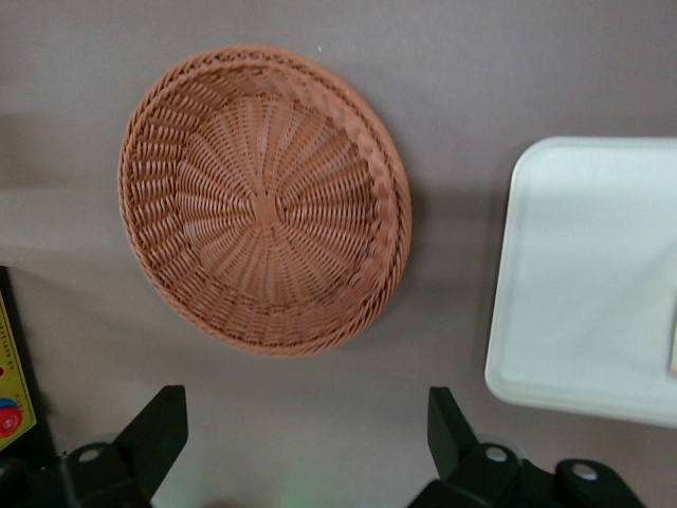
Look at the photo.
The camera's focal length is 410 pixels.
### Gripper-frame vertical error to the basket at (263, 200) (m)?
Shift 0.069 m up.

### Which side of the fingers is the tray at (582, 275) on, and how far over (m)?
Just about 0.237 m right.

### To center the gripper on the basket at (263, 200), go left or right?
Left, I think.

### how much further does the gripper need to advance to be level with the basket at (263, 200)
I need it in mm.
Estimated 267 mm.

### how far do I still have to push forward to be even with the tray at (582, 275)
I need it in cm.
Something like 21.7 cm.

